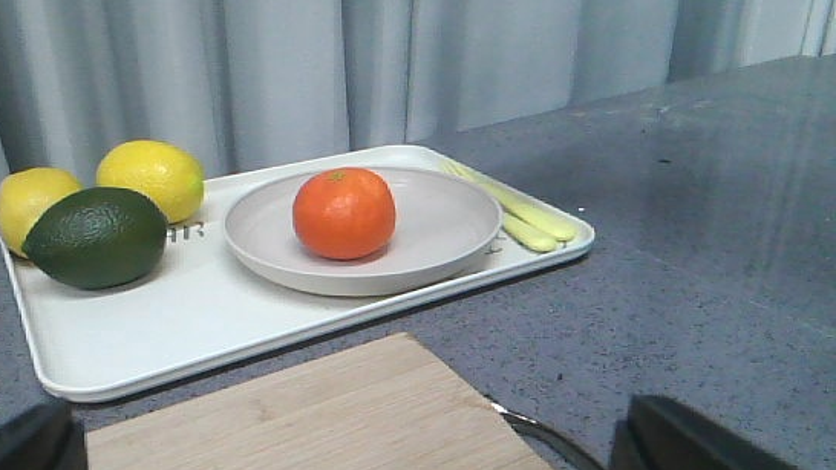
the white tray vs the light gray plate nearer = white tray
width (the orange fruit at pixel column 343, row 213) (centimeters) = 6.8
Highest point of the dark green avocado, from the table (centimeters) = 6.3
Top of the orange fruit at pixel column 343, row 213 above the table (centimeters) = 6.0
